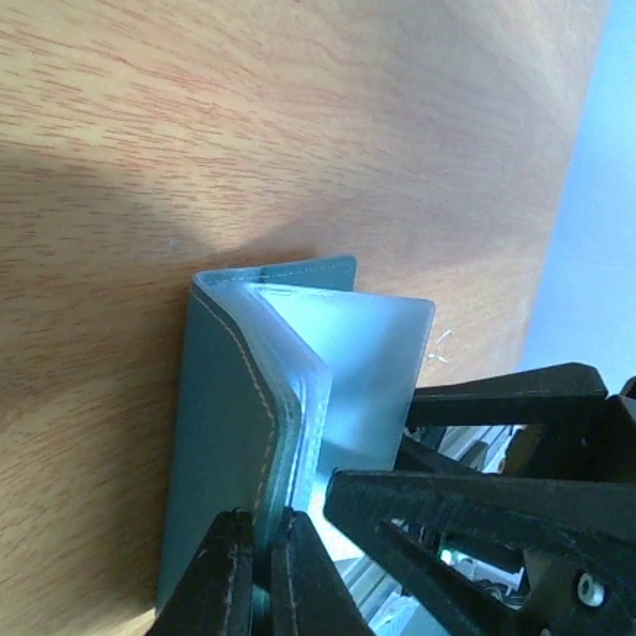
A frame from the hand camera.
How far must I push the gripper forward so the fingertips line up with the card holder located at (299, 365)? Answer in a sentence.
Ignoring sideways offset, the card holder located at (299, 365) is ahead of the fingertips along the gripper's pointing direction by 2.3 centimetres.

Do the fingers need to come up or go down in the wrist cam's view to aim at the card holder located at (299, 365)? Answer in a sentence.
Judging by the wrist camera, the tool tip reaches alignment with the card holder located at (299, 365) by moving up.

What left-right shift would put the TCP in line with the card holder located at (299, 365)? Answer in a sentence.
Relative to the jaws, the side-to-side position of the card holder located at (299, 365) is 0.7 centimetres right.

